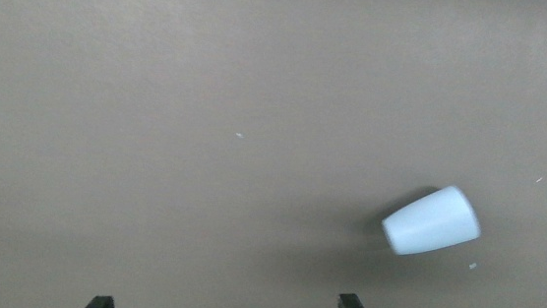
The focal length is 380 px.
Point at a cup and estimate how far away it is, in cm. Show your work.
Pixel: (440, 220)
Edge pixels: (387, 237), (472, 209)
Size in pixels = √((472 − 387)² + (237 − 209)²) = 89 px
Real size ≈ 11.2 cm
Depth = focal length × real size / size in pixels = 380 × 11.2 / 89 = 47.8 cm
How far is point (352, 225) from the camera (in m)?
0.571
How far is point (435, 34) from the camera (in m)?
0.513
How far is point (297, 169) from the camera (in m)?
0.554
